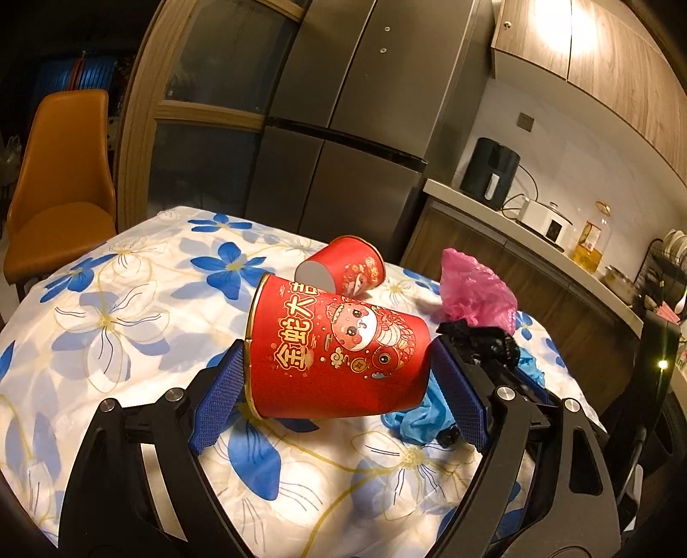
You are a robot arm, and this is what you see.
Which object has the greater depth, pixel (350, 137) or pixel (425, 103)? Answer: pixel (350, 137)
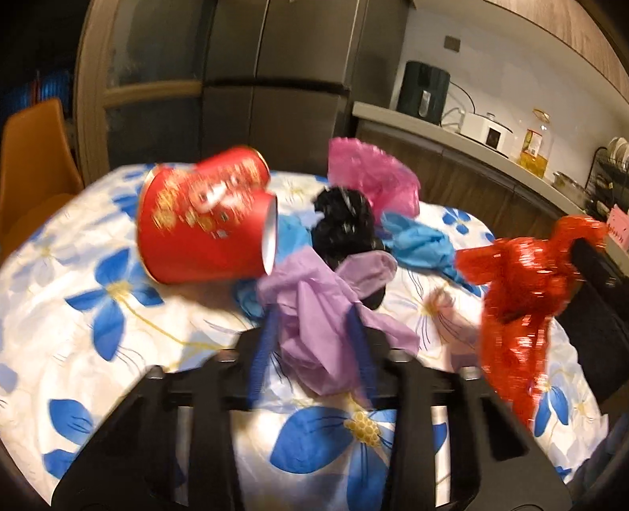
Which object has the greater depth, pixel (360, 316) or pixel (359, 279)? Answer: pixel (359, 279)
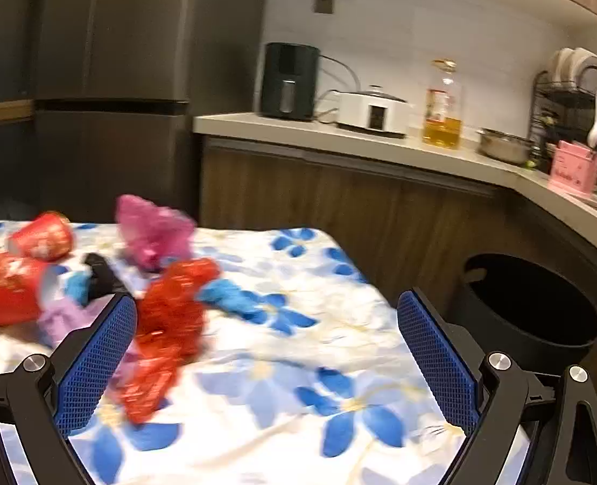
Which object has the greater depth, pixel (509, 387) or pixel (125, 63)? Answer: pixel (125, 63)
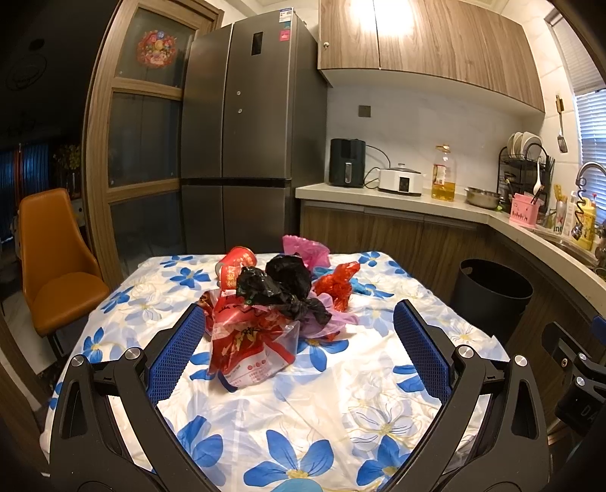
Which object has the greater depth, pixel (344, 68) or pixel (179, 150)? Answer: pixel (179, 150)
